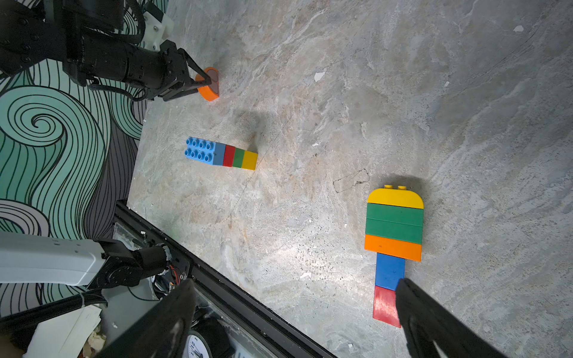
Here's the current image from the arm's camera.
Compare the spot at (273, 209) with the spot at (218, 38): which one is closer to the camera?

The spot at (273, 209).

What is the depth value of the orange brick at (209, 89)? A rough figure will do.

45 cm.

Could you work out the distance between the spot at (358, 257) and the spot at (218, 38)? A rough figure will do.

54 cm.

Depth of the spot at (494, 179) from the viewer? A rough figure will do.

23 cm.

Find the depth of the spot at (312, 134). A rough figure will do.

35 cm.

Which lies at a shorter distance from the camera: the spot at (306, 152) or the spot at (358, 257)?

The spot at (358, 257).

